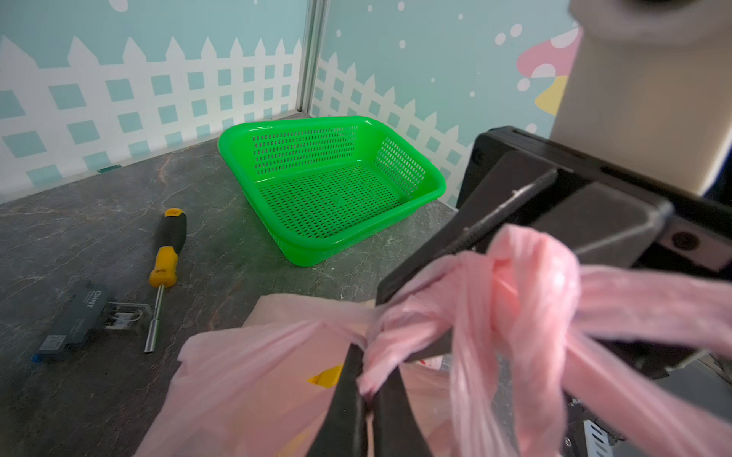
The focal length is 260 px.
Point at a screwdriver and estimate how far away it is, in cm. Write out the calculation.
Pixel: (171, 229)
Edge pixels: (145, 353), (177, 208)
Size in the image = sqrt((177 - 145)^2 + (353 - 208)^2) = 148 px
Physical size: about 17.7 cm
Distance from the camera = focal length * physical size / size in the image = 260 * 17.7 / 148 = 31.1 cm
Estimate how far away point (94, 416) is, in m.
0.230
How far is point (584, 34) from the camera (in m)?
0.085
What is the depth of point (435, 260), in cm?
8.1
